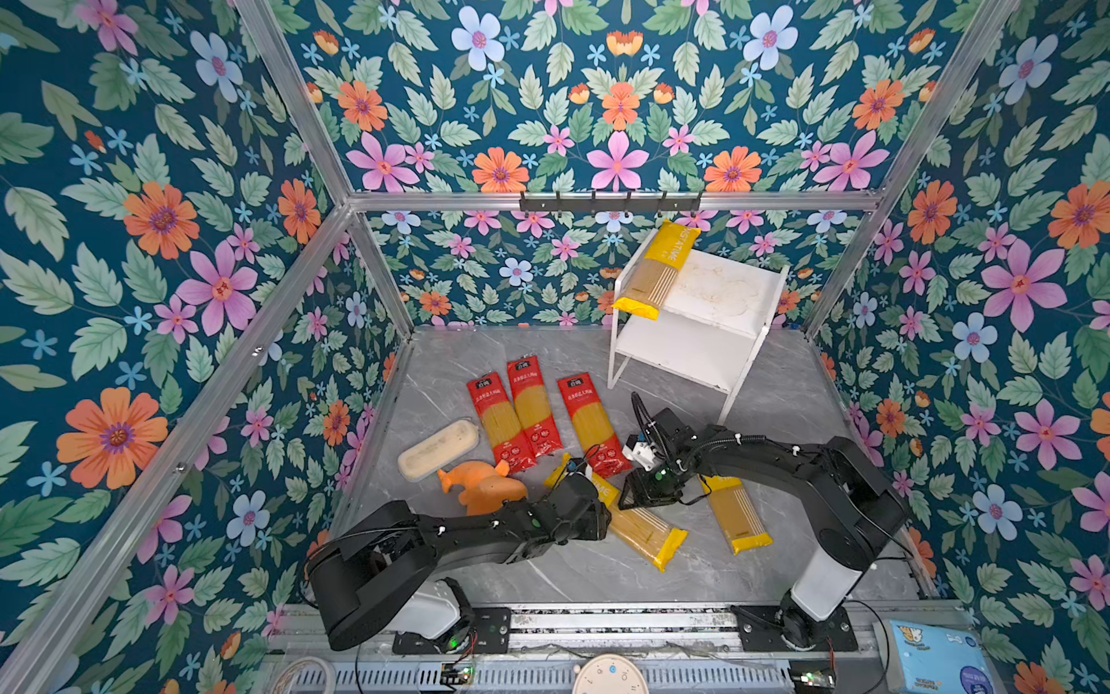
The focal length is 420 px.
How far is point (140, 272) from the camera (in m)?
0.541
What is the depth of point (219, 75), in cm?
65.0
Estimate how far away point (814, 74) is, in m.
0.769
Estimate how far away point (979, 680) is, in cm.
65.8
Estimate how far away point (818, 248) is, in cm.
106.7
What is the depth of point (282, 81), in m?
0.759
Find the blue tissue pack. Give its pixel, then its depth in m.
(933, 659), 0.682 m
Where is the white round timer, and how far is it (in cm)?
(610, 673), 69.6 cm
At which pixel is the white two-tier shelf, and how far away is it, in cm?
(716, 313), 80.0 cm
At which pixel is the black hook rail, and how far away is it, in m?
(629, 205), 0.942 m
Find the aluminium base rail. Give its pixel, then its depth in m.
(571, 620), 0.770 m
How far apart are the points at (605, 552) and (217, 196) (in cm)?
89.5
